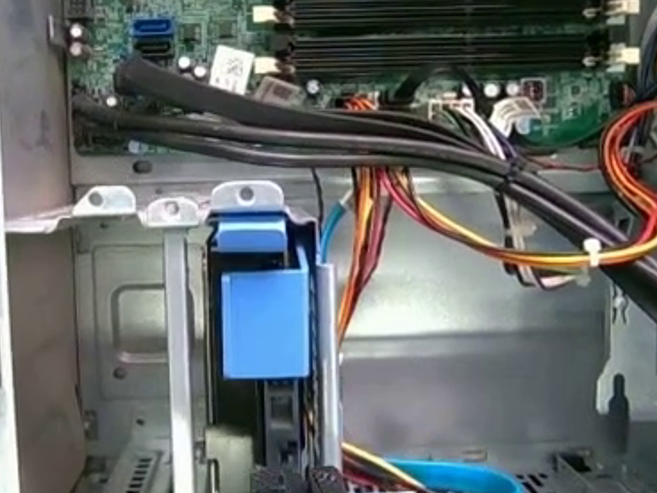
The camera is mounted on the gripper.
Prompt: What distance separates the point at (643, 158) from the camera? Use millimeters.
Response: 307 millimeters

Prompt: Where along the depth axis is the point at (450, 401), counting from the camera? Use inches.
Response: 13.5 inches

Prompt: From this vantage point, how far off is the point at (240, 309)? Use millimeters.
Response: 170 millimeters

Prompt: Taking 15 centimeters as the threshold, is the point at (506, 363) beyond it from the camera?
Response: yes

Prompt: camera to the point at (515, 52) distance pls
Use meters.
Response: 0.307 meters

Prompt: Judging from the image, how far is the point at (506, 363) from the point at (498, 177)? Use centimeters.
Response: 12.2 centimeters

